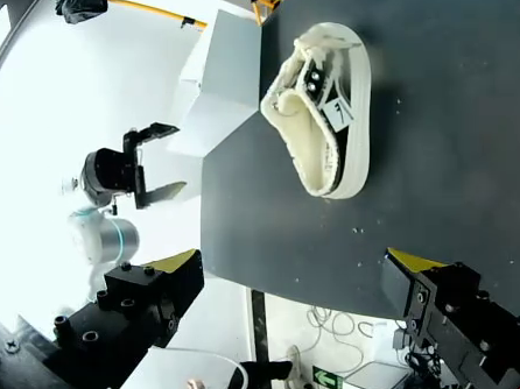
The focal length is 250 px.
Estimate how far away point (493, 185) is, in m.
0.17
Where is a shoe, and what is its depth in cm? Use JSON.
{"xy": [317, 100], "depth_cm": 26.0}
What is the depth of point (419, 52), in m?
0.24
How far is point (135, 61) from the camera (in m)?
1.45
